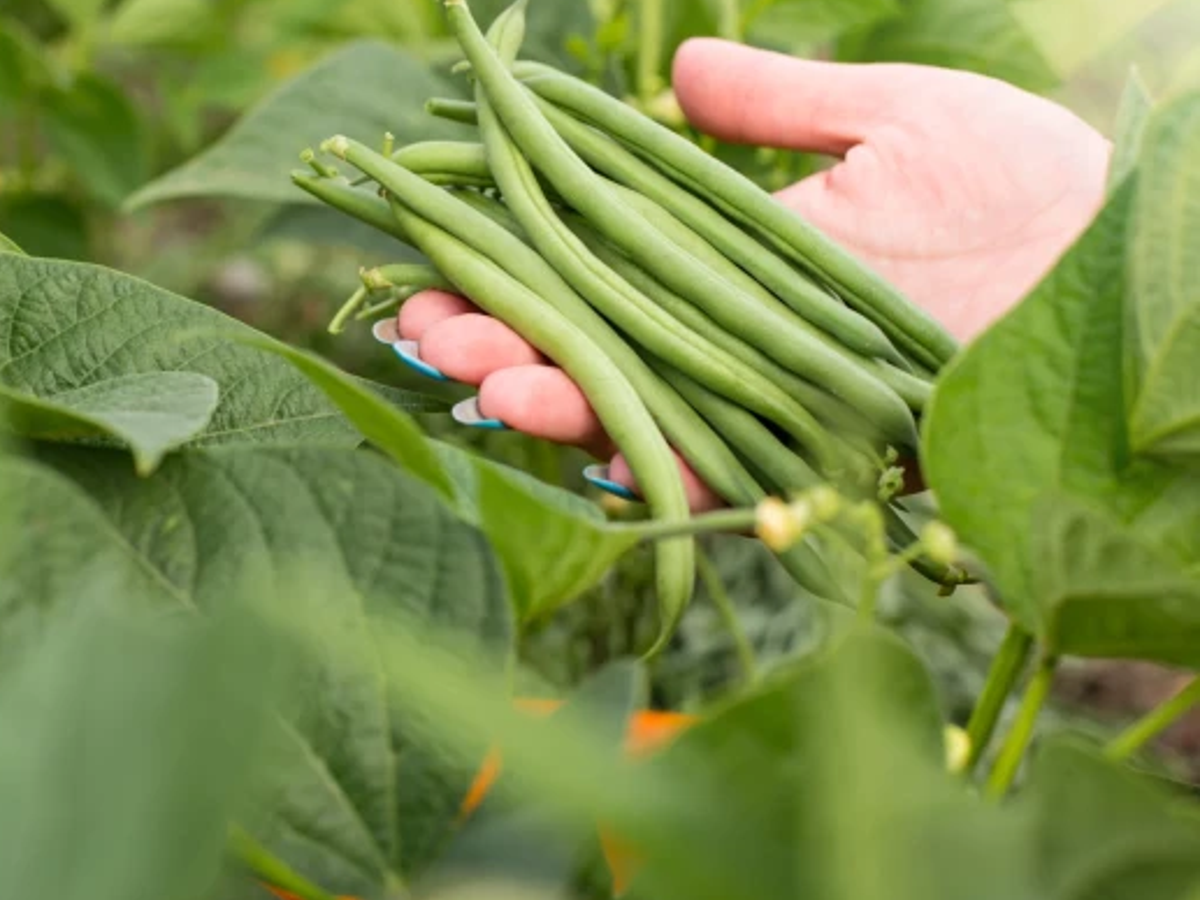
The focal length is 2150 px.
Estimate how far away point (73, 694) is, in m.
0.287
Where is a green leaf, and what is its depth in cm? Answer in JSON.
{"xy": [128, 339], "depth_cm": 41.0}
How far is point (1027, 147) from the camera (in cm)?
55.4
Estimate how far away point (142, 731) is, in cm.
28.3
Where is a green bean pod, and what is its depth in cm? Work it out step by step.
Location: (655, 244)
Opposite edges: (446, 3), (911, 444)
Size in pixels = sqrt((911 - 446)**2 + (444 - 3)**2) = 641 px
Physical size ~ 14.4 cm
Distance from the camera = focal length * physical size / size in pixels = 2150 * 14.4 / 641 = 48.3 cm
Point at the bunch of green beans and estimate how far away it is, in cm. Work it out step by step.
Location: (658, 295)
Opposite edges: (435, 107), (964, 574)
Size in pixels = sqrt((964 - 435)**2 + (574 - 107)**2) = 706 px
Physical size ~ 16.0 cm
Distance from the camera = focal length * physical size / size in pixels = 2150 * 16.0 / 706 = 48.7 cm
